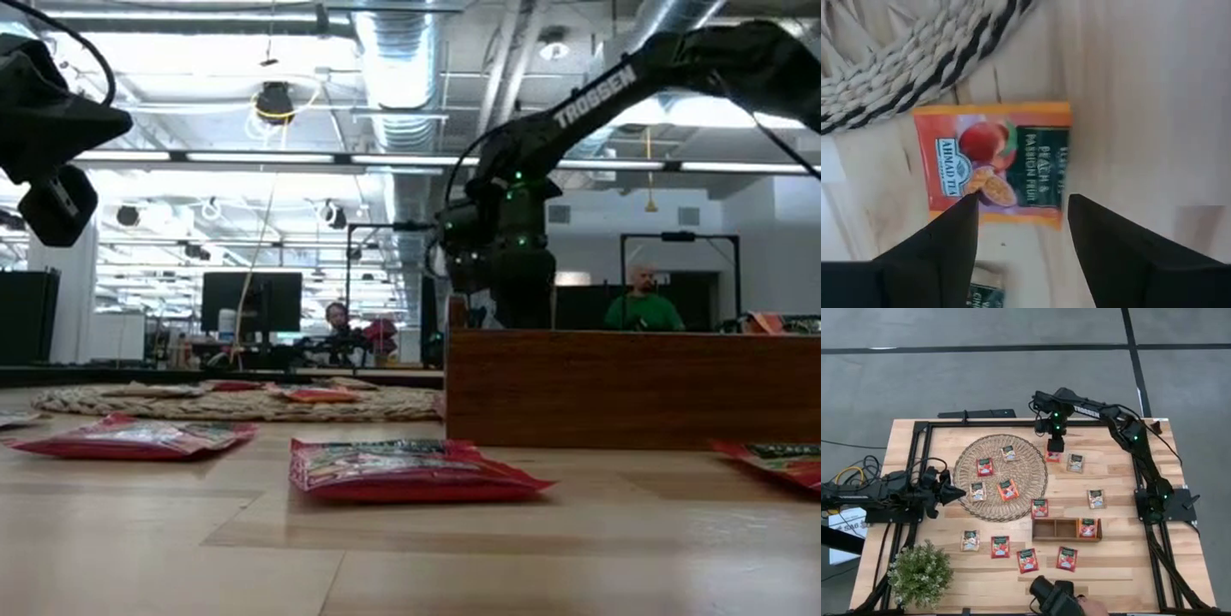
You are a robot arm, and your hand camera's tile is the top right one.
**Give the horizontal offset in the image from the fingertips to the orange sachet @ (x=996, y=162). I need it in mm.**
It comes to 11 mm to the left.

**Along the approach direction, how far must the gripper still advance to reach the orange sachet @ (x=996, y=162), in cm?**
2.0 cm forward.

